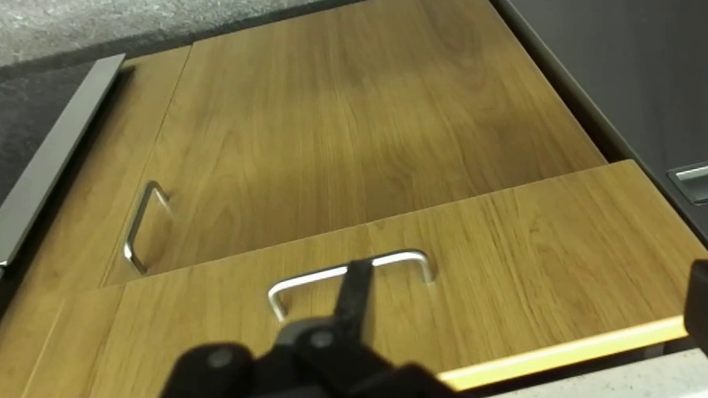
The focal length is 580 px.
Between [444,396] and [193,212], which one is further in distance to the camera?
[193,212]

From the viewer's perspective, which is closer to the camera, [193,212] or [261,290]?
[261,290]

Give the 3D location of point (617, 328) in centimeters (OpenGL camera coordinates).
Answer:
(14.3, -7.1, -30.1)

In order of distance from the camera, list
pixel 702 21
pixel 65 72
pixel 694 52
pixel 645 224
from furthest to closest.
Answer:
pixel 65 72 > pixel 702 21 > pixel 694 52 > pixel 645 224

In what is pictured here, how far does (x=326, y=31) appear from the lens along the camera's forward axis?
2.679 feet

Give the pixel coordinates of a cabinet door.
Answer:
(364, 113)

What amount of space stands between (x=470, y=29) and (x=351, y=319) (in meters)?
0.654

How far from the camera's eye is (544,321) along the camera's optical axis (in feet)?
1.042

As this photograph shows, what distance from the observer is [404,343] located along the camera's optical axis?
1.101 feet

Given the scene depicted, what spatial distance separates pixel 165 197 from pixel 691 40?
55.5cm

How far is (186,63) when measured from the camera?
844mm

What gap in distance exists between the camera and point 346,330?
4.82 inches

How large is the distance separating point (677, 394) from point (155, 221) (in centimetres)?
45.2

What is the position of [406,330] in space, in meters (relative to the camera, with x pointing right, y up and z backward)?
(0.032, -0.078, -0.342)

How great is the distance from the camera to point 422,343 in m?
0.332

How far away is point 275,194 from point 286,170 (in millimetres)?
36

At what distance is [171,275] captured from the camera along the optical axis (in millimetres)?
444

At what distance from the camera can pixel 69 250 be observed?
56.2 centimetres
